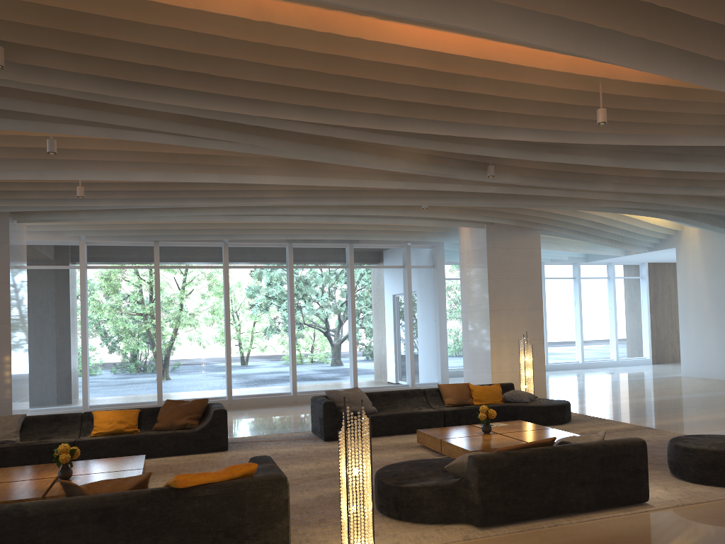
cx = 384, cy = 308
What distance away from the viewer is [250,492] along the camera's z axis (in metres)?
4.38

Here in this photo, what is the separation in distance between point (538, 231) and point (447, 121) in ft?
23.6

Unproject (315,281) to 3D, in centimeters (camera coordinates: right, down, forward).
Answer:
(-154, -60, 1407)

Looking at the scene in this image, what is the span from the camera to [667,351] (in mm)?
21737

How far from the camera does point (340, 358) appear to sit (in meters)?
14.2

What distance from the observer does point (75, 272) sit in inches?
492

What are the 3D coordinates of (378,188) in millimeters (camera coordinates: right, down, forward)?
(-87, -1775, 9332)

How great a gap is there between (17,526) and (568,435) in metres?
5.92

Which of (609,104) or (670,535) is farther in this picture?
(609,104)

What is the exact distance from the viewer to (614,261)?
20549 millimetres

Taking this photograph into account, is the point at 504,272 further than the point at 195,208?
Yes

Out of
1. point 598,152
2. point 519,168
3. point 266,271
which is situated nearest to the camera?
point 598,152

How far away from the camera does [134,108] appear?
559 centimetres

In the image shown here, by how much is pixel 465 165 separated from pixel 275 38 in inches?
140

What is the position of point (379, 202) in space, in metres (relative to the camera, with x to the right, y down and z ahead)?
(-0.08, -1.60, 9.50)

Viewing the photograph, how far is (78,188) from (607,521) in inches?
296

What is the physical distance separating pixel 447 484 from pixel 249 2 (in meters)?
4.00

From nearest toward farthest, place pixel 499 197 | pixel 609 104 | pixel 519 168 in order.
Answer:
1. pixel 609 104
2. pixel 519 168
3. pixel 499 197

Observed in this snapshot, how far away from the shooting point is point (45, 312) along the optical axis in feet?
40.3

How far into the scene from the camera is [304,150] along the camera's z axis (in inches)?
261

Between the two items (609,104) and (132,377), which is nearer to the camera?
(609,104)

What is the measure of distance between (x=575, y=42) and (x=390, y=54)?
5.16 feet

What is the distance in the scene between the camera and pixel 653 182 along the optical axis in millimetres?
9217
